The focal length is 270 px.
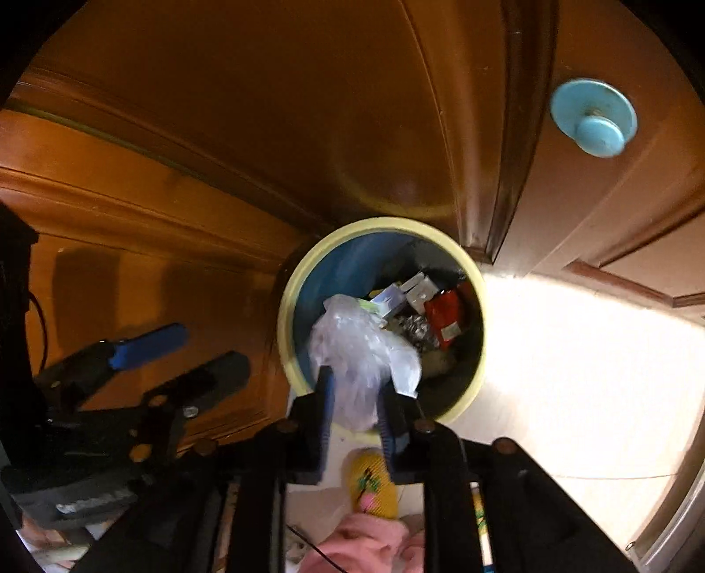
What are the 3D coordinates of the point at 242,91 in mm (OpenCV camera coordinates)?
(-63, -120, 108)

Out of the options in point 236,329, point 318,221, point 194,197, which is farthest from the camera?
point 318,221

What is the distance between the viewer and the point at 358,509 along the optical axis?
43.2 centimetres

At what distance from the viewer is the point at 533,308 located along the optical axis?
39.7 cm

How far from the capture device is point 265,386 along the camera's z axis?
0.439m

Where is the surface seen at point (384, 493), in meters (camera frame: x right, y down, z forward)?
(0.061, 0.381, 0.442)

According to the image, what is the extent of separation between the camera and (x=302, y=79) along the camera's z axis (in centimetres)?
9.7

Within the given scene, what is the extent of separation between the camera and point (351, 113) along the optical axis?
12.3 cm

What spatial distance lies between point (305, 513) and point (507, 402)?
0.564 metres

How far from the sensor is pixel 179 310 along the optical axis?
0.269 meters

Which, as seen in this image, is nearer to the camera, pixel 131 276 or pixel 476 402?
pixel 131 276

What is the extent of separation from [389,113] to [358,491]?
59.5cm

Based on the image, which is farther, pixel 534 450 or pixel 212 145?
pixel 534 450

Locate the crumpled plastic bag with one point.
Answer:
[358, 347]

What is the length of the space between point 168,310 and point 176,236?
83mm

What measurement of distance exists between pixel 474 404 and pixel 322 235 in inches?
16.98

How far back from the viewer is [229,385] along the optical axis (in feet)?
0.357

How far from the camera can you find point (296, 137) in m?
0.161
